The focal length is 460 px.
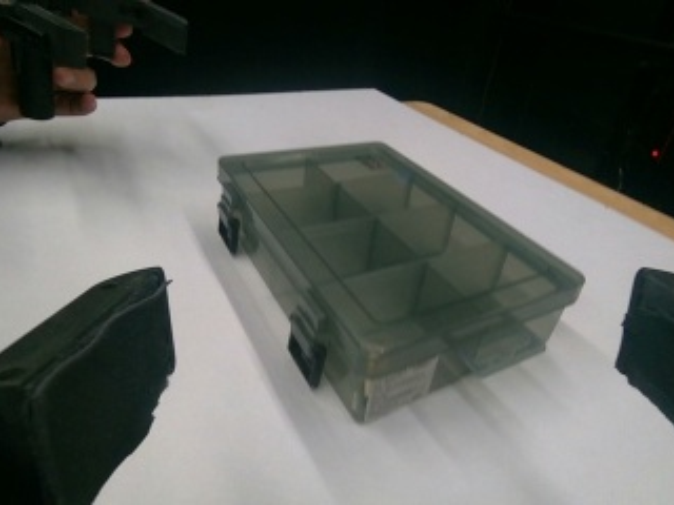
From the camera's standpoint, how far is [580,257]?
33.7 cm

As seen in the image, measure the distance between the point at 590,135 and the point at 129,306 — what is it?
5.244ft

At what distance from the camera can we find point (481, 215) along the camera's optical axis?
0.925ft

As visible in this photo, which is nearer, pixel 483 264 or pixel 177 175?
pixel 483 264

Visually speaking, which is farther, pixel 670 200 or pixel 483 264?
pixel 670 200

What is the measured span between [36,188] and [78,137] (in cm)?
10.2

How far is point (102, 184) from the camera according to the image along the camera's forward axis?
357 mm

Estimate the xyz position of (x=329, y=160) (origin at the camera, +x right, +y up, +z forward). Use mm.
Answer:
(-5, 67, 334)

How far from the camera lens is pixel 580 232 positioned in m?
0.370

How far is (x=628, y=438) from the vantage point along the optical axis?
206 mm

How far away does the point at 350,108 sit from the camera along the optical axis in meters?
0.600

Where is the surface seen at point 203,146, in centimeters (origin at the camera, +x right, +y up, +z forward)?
(-12.7, 10.2, 44.2)

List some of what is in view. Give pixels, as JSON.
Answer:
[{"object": "box", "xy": [394, 261]}]

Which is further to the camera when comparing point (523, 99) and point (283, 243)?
point (523, 99)

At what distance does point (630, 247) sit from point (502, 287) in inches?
8.23

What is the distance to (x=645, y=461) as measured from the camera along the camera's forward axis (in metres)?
0.196

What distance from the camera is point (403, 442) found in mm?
194

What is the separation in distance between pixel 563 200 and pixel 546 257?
8.06 inches
